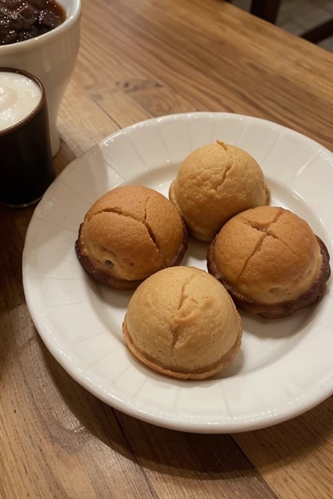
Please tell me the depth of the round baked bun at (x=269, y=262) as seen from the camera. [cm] 31.6
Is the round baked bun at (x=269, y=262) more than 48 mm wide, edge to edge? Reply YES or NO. YES
